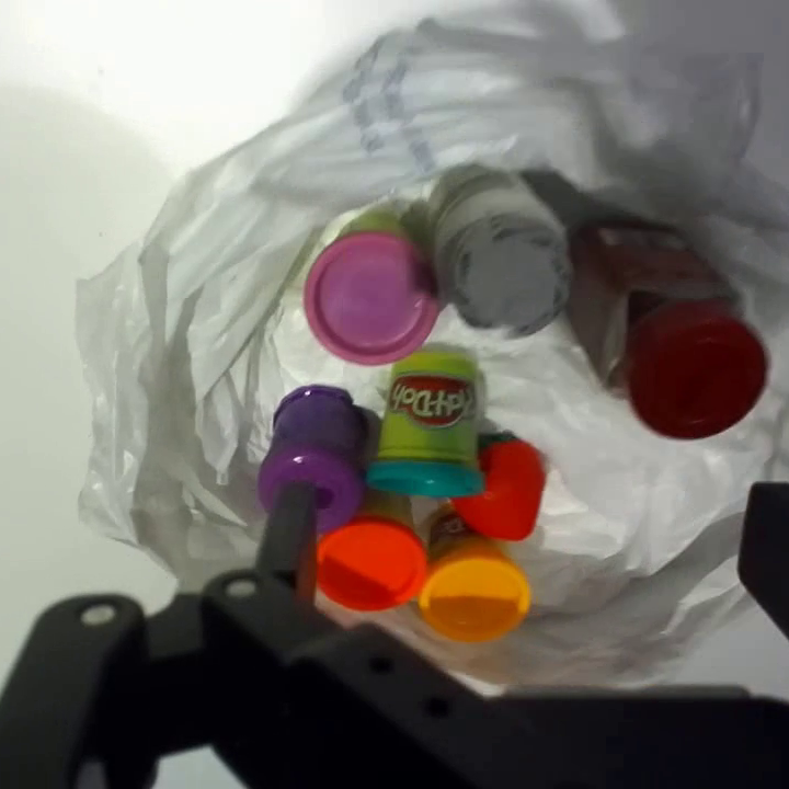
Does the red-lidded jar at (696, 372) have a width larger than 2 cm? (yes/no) yes
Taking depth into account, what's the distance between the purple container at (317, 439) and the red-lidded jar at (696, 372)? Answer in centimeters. ~15.4 cm
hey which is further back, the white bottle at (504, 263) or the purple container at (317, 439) the purple container
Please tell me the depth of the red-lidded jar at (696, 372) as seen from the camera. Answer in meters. ~0.251 m
